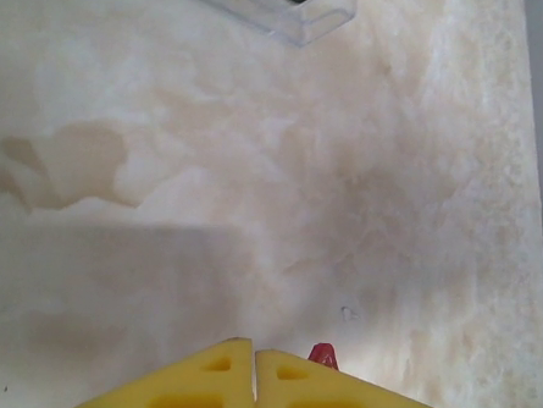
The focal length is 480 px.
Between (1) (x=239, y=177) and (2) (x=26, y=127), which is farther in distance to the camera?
(1) (x=239, y=177)

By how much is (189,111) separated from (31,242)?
0.075 m

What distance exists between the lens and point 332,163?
0.249 meters

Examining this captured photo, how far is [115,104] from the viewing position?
6.06 inches

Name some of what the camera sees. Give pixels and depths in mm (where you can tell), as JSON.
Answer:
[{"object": "bench", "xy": [236, 163], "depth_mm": 195}, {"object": "clear rack", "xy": [273, 10]}]

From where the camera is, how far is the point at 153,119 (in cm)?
16.5

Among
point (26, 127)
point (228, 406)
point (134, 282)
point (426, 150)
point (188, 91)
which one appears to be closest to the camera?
point (228, 406)

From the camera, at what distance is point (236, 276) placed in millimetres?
191

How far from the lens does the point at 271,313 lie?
0.672ft

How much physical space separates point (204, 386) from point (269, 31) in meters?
0.178

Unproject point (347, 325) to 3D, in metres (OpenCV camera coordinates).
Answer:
(0.038, 0.062, 0.249)

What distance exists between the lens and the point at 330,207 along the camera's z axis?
0.244 meters

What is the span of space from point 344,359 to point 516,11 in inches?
20.42

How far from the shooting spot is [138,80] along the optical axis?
0.161 m

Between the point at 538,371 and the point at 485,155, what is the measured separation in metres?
0.251

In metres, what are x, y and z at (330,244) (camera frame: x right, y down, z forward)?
(0.029, 0.020, 0.242)

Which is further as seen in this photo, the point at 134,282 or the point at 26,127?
the point at 134,282

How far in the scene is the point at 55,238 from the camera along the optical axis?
13.6 cm
